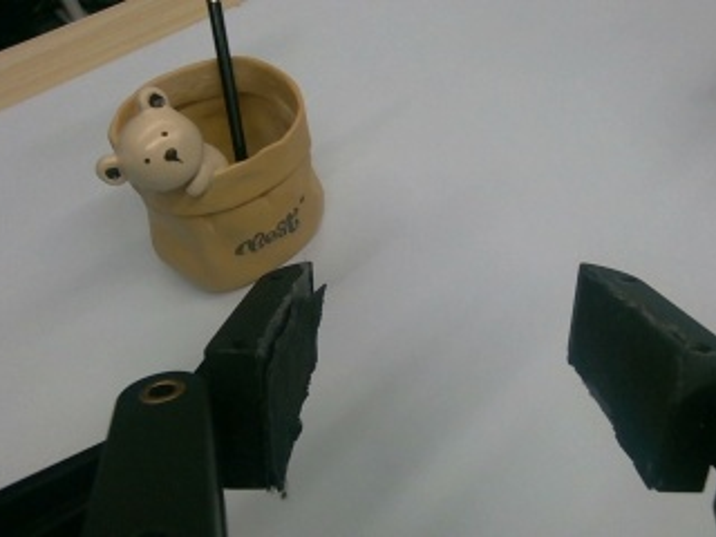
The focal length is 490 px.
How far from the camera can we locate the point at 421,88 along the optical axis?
1.065 ft

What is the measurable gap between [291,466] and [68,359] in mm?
116

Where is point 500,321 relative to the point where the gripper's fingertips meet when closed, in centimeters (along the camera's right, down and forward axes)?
(4.9, 1.9, 12.3)

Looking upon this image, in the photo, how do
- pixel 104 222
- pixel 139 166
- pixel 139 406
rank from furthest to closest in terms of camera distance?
pixel 104 222 → pixel 139 166 → pixel 139 406

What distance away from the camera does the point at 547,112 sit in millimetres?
310

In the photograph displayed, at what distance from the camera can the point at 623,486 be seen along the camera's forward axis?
7.56 inches

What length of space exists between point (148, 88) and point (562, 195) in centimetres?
21.8

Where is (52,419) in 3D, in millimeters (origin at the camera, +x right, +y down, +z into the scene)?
(-130, 65, 218)

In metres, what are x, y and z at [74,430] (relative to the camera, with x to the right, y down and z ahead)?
(-0.119, 0.069, 0.215)

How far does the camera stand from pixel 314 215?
0.799ft

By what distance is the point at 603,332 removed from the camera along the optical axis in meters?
0.086

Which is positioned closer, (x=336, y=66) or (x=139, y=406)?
(x=139, y=406)

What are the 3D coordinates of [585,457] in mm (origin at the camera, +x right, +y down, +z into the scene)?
(97, 81, 199)

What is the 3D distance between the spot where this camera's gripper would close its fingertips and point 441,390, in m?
0.118

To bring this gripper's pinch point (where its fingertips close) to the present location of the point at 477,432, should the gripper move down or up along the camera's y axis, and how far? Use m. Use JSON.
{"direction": "down", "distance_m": 0.065}

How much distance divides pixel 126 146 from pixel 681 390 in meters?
0.167

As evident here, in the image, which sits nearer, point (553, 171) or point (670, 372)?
point (670, 372)

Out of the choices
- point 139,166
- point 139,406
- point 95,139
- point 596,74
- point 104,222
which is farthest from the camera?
point 596,74

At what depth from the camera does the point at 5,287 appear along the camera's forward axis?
25.4 centimetres

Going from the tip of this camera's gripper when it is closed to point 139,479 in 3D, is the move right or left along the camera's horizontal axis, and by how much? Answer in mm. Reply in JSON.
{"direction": "left", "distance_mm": 44}

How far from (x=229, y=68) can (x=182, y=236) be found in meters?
0.075

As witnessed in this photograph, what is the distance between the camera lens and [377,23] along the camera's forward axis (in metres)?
0.363

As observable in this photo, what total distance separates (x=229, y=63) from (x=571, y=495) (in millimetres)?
232

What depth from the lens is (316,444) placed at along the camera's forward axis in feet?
0.681

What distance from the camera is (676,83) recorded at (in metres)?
0.323

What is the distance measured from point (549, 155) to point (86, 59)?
13.59 inches

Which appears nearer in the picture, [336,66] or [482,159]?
[482,159]
